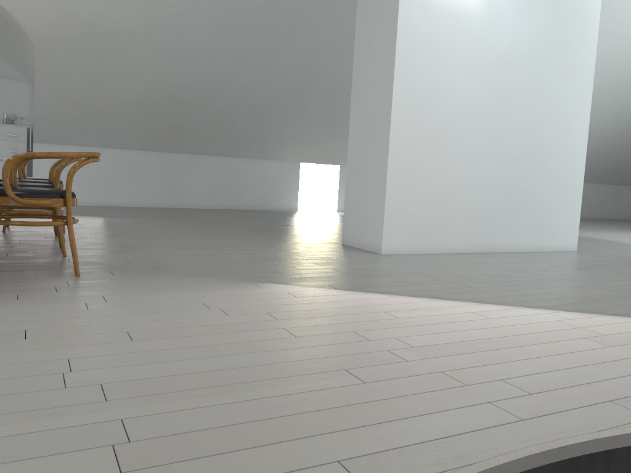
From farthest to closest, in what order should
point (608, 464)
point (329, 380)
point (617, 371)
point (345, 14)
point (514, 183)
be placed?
point (345, 14) → point (514, 183) → point (617, 371) → point (329, 380) → point (608, 464)

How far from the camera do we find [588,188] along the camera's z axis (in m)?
13.9

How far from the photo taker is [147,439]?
4.37 ft

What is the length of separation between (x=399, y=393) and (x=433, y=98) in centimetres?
377

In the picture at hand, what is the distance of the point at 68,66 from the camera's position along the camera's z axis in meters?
6.97

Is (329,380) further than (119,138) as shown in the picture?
No

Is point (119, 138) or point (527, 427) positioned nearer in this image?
point (527, 427)

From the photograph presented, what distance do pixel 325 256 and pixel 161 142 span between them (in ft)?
16.6

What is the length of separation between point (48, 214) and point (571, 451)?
3.18m

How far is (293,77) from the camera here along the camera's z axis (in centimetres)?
810

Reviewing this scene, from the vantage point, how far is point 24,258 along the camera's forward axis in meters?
3.65

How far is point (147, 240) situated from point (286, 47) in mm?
3859

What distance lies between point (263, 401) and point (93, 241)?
3.51 m

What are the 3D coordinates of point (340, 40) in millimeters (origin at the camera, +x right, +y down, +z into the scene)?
(350, -2524, 7665)

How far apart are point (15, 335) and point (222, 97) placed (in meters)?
6.47

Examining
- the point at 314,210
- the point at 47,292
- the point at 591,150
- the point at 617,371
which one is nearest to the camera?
the point at 617,371

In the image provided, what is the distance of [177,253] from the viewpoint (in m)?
4.26

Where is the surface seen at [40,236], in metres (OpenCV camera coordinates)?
(-2.38, 0.14, 4.73)

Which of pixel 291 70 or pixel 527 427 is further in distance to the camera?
pixel 291 70

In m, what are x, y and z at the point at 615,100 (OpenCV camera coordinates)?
(5.92, -2.35, 10.76)

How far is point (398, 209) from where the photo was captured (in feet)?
16.2

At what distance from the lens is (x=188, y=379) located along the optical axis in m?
1.72

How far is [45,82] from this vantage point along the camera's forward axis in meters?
7.11
